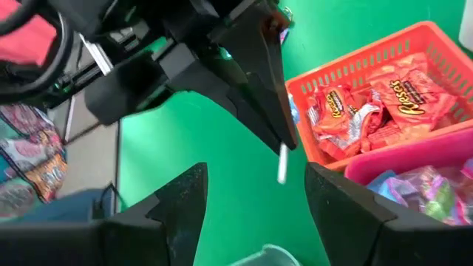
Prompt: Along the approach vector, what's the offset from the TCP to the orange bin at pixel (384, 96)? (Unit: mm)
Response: The approach-axis offset between the TCP and the orange bin at pixel (384, 96) is 145 mm.

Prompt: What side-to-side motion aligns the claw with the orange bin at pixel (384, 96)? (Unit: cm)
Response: Seen from the wrist camera, the orange bin at pixel (384, 96) is offset from the fingertips by 14.1 cm right.

